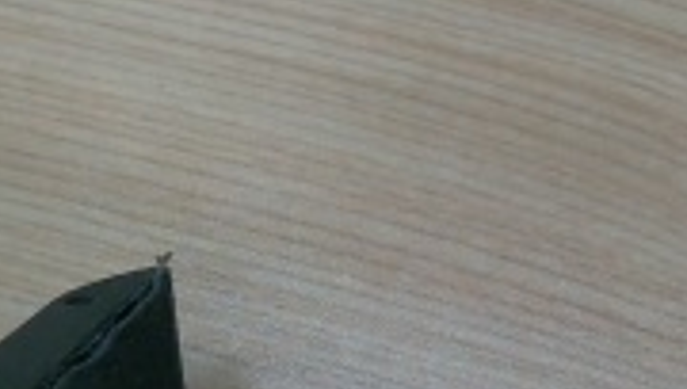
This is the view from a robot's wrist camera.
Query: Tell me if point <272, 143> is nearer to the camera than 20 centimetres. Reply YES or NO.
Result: YES
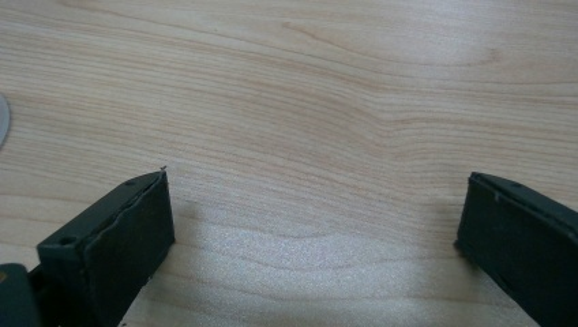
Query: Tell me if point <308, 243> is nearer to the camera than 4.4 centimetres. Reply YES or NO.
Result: NO
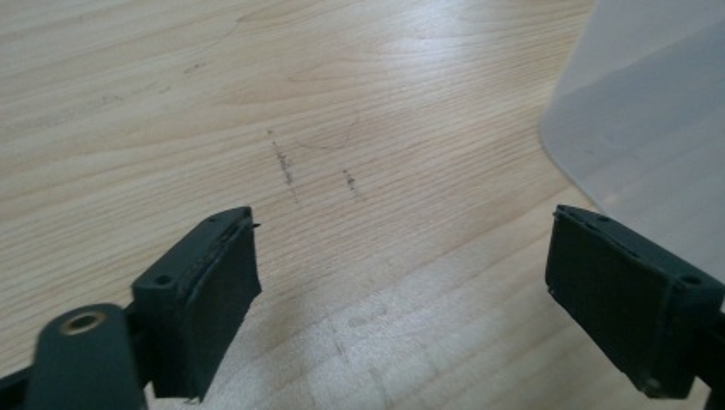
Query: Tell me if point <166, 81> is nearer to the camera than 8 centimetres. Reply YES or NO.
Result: NO
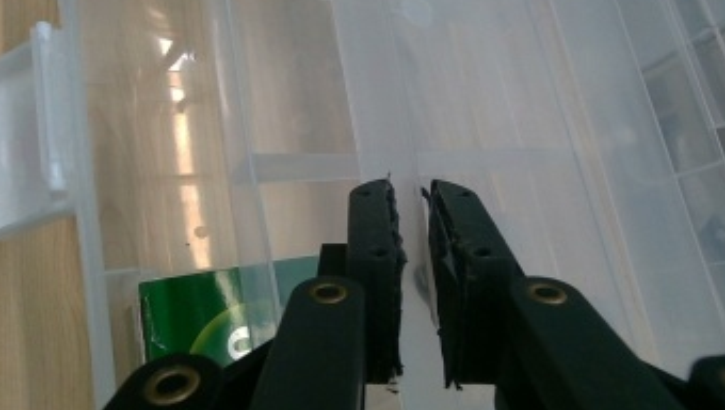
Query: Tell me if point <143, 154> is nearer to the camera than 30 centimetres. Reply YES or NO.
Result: YES
